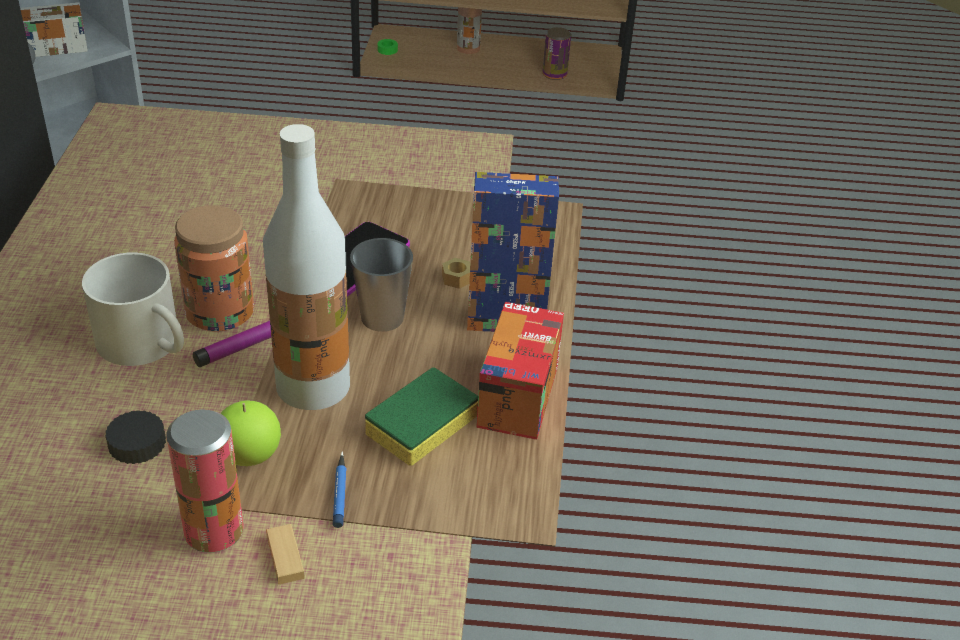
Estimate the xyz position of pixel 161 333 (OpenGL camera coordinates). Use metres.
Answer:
(-0.331, -0.014, -1.241)

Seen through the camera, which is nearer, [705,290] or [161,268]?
[161,268]

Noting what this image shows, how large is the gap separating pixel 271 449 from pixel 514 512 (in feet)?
0.776

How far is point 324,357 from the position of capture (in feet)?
3.824

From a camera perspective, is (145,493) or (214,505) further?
(145,493)

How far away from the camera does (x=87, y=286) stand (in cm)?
123.0

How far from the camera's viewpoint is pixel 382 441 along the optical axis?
116.5 centimetres

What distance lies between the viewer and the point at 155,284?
127.8 cm

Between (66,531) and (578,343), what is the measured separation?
1399 mm

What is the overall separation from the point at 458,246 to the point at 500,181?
23.1 centimetres

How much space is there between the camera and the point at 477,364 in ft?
4.165

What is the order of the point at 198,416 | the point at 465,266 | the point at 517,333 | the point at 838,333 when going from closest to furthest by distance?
1. the point at 198,416
2. the point at 517,333
3. the point at 465,266
4. the point at 838,333

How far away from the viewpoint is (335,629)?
3.314ft

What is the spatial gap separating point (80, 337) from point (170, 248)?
17.5 cm

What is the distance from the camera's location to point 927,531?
6.618ft

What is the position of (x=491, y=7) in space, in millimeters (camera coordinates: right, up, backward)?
(29, 777, -2964)

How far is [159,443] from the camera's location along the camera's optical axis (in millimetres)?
1148

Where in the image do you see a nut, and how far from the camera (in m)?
[456, 273], 1.360 m

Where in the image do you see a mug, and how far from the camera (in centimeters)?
[135, 321], 121.1 centimeters
